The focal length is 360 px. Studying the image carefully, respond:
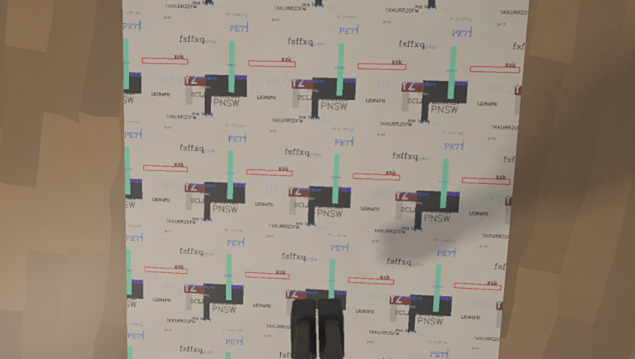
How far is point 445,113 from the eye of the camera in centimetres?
18.6

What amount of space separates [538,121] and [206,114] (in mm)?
174

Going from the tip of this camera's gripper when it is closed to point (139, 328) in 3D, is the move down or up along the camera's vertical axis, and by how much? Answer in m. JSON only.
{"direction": "down", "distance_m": 0.025}

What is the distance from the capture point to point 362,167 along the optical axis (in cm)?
19.1

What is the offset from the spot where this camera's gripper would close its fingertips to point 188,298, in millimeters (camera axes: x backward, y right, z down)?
(-46, -73, 7)

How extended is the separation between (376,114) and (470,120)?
0.161 feet

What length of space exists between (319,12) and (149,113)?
106 mm

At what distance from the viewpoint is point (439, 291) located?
195 mm

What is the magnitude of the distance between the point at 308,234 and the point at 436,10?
134mm

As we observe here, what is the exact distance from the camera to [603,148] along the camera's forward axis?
184 millimetres

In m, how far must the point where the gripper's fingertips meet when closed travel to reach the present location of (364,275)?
0.05

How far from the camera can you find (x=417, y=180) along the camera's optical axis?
19.0 cm

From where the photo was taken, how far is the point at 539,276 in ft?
0.63

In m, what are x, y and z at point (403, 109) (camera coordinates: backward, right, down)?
(-0.187, 0.045, -0.037)

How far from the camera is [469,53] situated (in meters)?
0.18

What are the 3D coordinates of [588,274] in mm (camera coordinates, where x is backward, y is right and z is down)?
(-191, 145, 51)

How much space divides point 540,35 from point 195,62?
17.8 cm

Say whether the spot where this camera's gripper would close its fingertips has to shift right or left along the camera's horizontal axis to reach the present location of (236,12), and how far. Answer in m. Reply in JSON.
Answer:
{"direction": "left", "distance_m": 0.042}

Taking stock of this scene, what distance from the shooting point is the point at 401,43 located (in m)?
0.18

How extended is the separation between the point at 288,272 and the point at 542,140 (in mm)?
152

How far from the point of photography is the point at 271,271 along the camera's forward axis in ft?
0.65

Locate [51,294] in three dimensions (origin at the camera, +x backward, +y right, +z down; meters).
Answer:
(-0.206, -0.154, 0.067)
